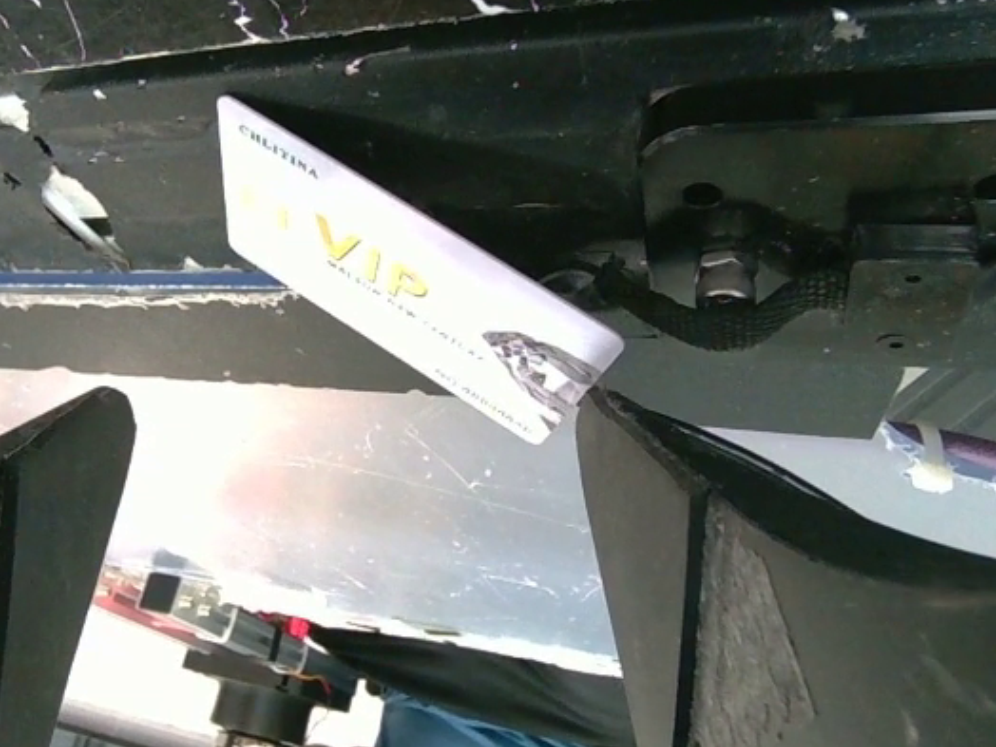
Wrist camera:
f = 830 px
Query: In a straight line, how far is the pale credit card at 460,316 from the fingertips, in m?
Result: about 0.028m
